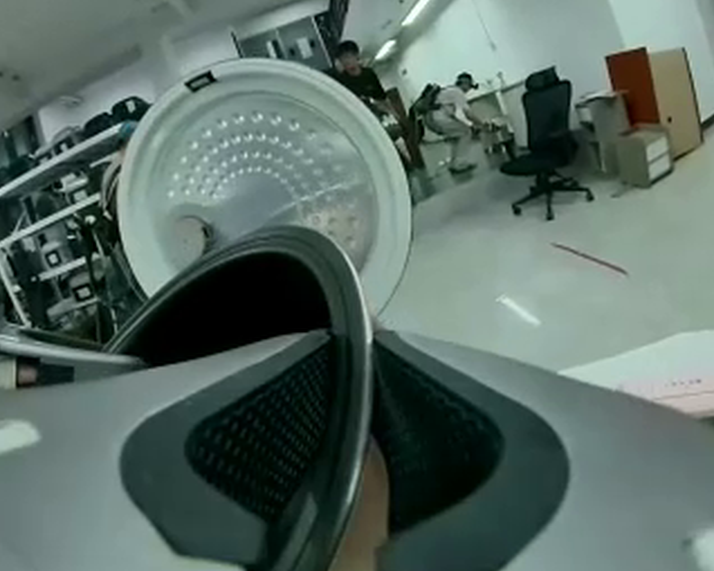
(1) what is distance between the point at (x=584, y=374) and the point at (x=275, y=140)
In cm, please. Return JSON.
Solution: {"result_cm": 45.7}
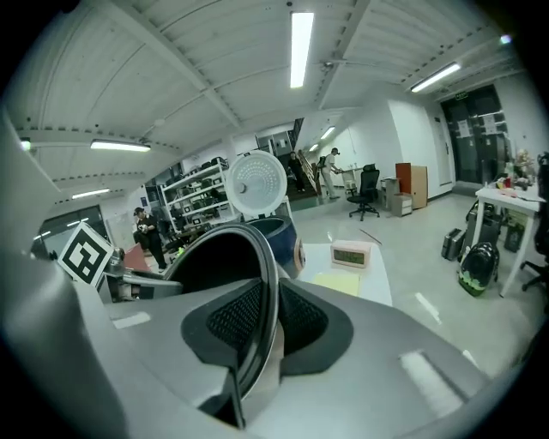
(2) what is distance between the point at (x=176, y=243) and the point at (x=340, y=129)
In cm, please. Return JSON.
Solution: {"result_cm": 614.9}
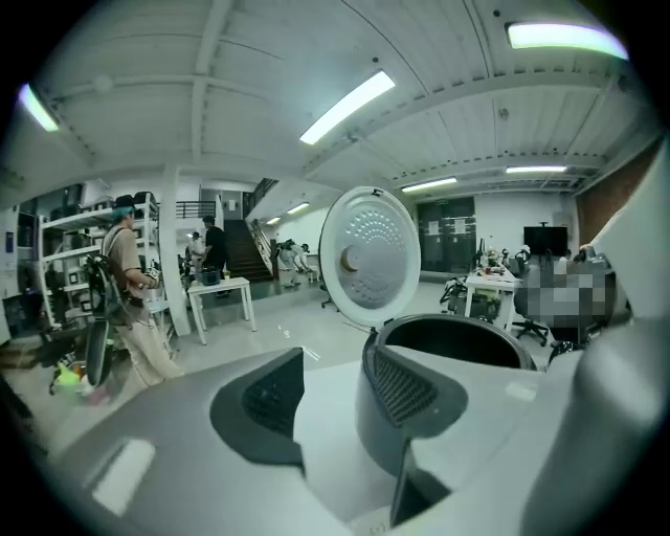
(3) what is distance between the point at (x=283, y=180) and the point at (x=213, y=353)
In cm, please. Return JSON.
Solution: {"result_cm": 319.6}
